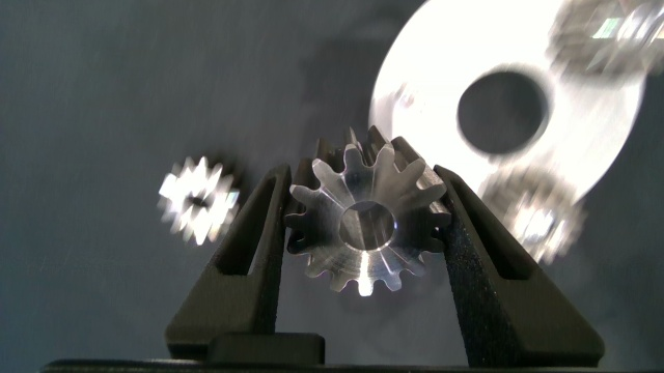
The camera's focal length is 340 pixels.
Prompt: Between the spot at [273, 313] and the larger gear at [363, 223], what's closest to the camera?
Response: the spot at [273, 313]

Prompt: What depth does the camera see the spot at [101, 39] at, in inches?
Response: 7.0 in

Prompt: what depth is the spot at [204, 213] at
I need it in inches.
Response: 7.2 in

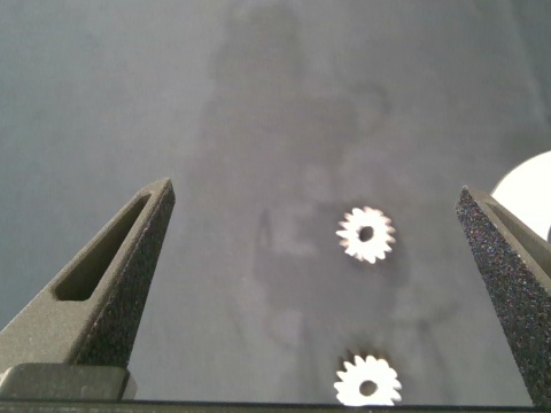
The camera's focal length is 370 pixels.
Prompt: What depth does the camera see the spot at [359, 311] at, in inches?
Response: 12.4 in

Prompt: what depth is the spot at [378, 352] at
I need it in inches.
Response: 12.4 in

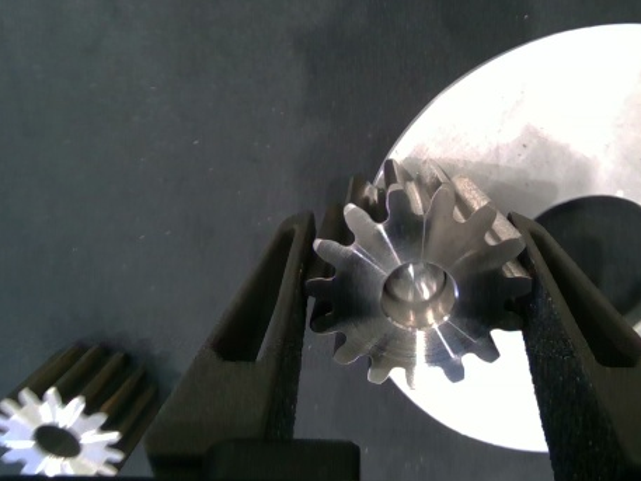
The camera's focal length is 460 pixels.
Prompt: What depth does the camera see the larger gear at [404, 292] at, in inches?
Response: 4.2 in

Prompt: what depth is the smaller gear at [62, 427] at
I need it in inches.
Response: 5.8 in

